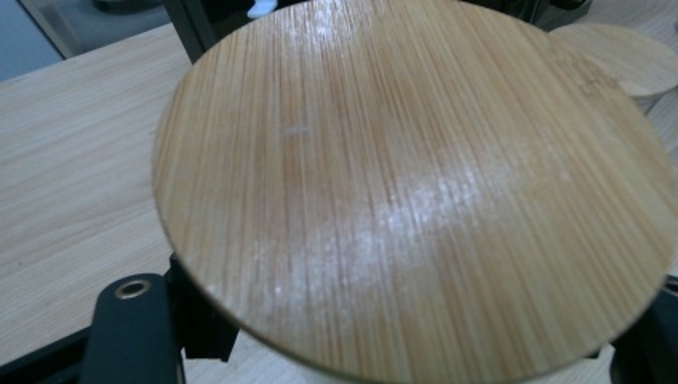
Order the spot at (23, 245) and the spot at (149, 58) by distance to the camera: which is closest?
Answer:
The nearer one is the spot at (23, 245).
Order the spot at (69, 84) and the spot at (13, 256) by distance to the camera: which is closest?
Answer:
The nearer one is the spot at (13, 256).
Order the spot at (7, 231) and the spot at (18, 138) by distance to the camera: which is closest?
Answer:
The nearer one is the spot at (7, 231).
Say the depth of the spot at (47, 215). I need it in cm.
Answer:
22.4 cm from the camera.
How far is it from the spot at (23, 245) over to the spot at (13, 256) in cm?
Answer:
It's about 0.8 cm.
